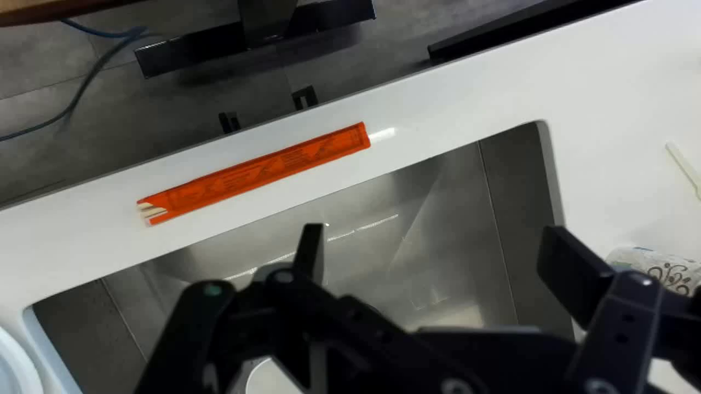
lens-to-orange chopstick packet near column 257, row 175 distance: 0.377 metres
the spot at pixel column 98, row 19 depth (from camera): 1.051 metres
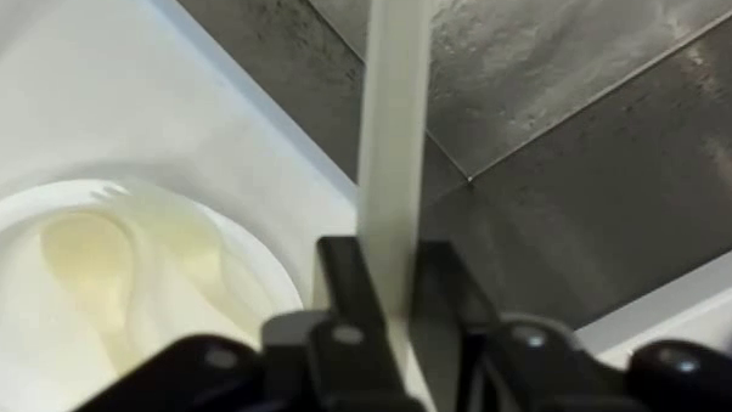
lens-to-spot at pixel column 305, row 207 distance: 0.337 metres
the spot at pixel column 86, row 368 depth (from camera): 0.371 metres
